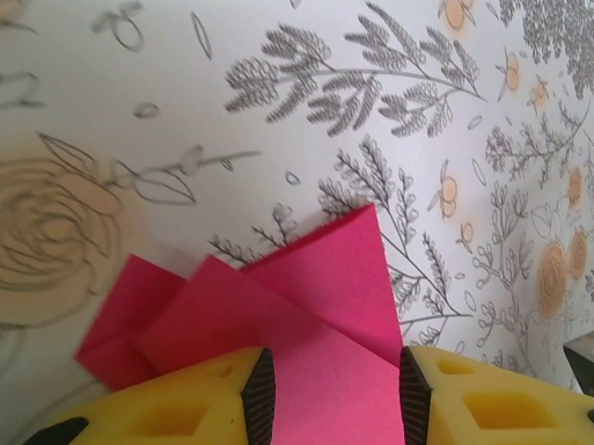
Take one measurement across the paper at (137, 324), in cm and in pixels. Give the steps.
True size: about 2.2 cm
Opposite edges: (107, 385), (164, 270)
Size in pixels = sqrt((164 - 107)^2 + (385 - 270)^2) = 128 px
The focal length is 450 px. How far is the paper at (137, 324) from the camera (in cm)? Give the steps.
Distance = focal length * true size / size in pixels = 450 * 2.2 / 128 = 7.7 cm
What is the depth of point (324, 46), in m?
0.11
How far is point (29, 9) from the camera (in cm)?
6.8
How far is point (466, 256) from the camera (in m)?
0.16
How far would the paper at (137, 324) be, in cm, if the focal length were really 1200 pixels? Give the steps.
Distance = focal length * true size / size in pixels = 1200 * 2.2 / 128 = 20.6 cm
